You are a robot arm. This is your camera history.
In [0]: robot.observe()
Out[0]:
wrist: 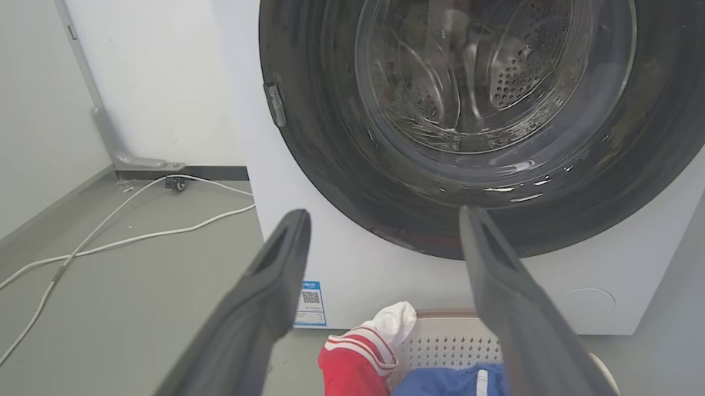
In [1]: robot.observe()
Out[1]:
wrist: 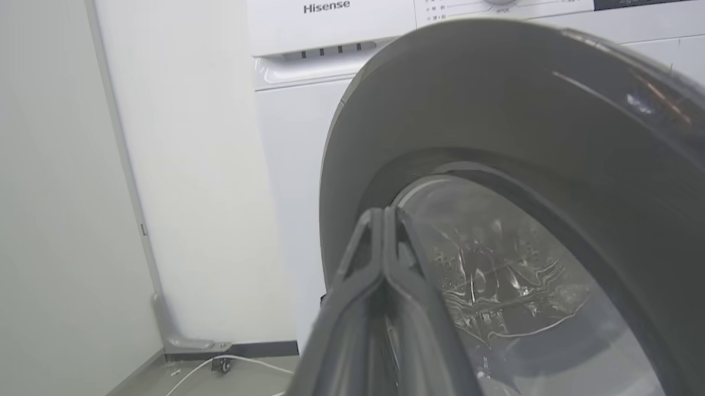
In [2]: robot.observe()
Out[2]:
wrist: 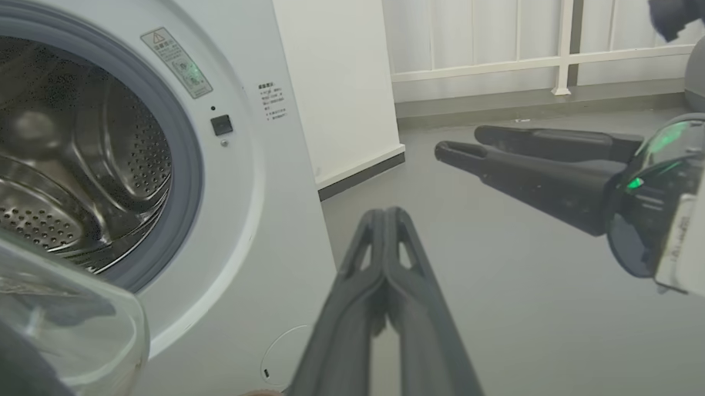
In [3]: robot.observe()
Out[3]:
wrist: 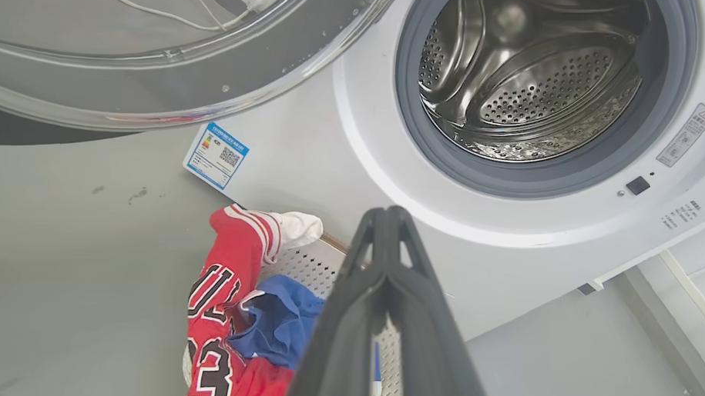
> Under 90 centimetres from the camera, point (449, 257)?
yes
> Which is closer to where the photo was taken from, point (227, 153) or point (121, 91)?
point (121, 91)
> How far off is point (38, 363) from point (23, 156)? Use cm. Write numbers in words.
twenty-nine centimetres
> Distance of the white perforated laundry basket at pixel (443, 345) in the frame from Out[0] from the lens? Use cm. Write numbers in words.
fifty-six centimetres
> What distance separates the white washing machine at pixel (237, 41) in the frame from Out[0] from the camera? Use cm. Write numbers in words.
forty-three centimetres
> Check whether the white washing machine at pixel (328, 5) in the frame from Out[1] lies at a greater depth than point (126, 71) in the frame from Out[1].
no
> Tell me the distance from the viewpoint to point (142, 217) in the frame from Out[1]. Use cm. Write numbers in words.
one hundred twenty-four centimetres
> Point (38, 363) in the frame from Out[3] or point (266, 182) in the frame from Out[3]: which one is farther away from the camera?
point (266, 182) in the frame from Out[3]
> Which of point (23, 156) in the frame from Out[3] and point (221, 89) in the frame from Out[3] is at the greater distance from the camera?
point (23, 156) in the frame from Out[3]
